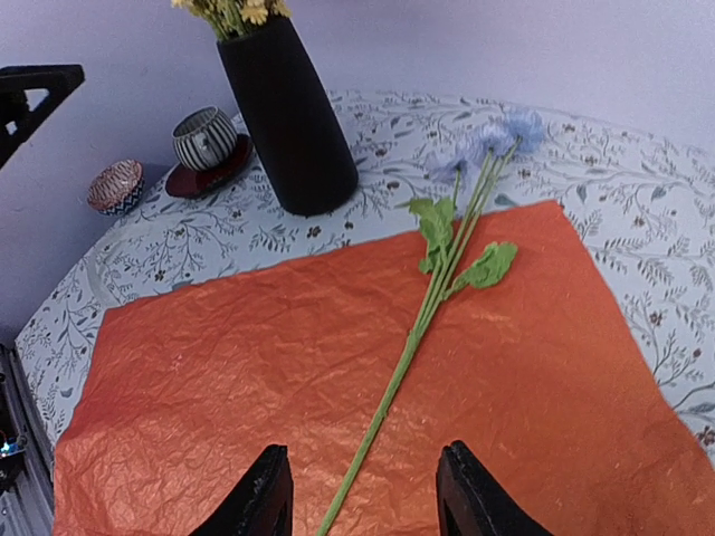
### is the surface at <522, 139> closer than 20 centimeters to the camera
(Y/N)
N

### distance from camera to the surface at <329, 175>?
39.5 centimeters

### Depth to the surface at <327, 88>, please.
66.5 centimeters

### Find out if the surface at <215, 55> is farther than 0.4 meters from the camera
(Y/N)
Y

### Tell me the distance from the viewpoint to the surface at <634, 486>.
16.8 centimeters

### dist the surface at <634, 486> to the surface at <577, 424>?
6.1 centimeters

